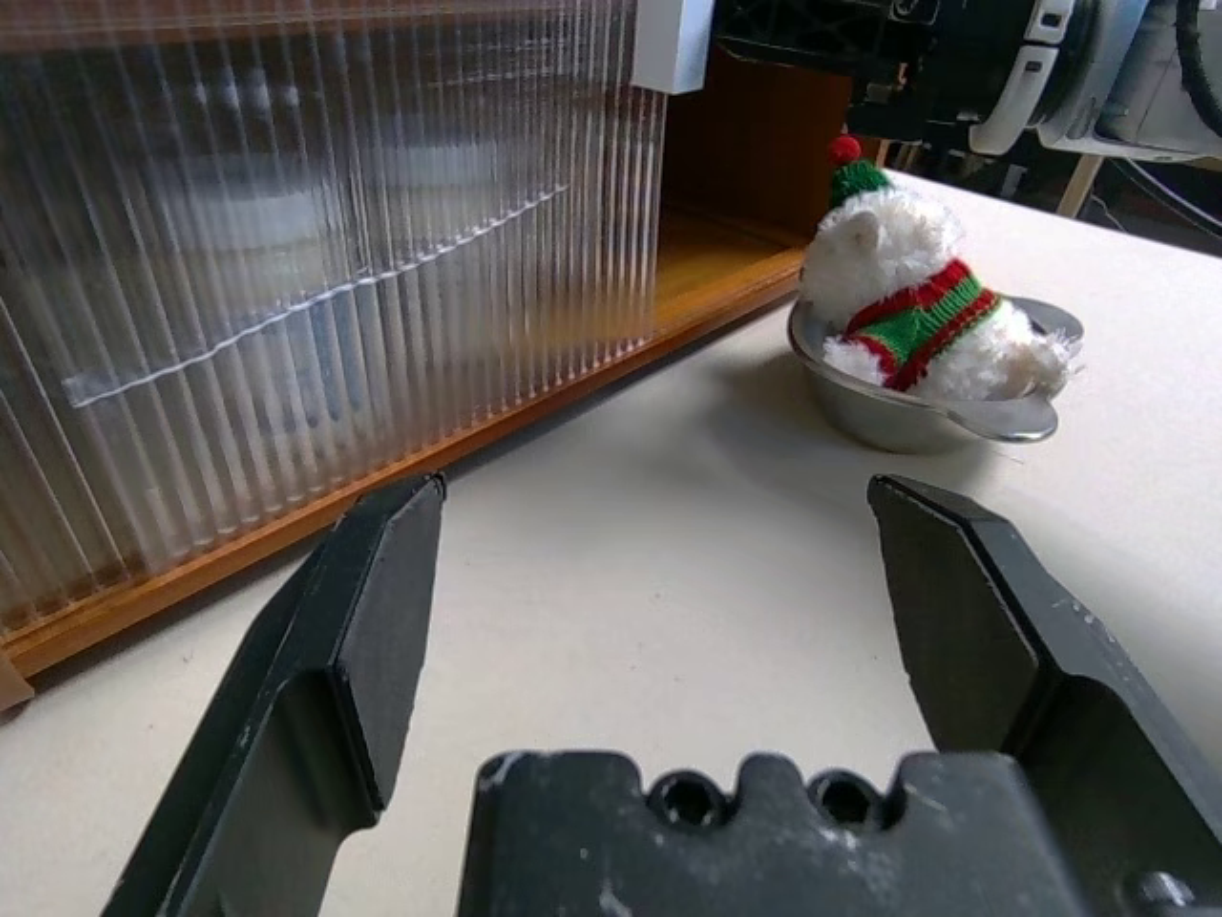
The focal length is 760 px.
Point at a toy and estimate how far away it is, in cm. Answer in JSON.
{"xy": [919, 325], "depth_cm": 33.0}
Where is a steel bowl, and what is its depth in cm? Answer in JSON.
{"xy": [892, 421], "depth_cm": 31.4}
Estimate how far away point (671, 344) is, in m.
0.37
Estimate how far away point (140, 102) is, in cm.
17.1
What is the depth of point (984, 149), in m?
0.25
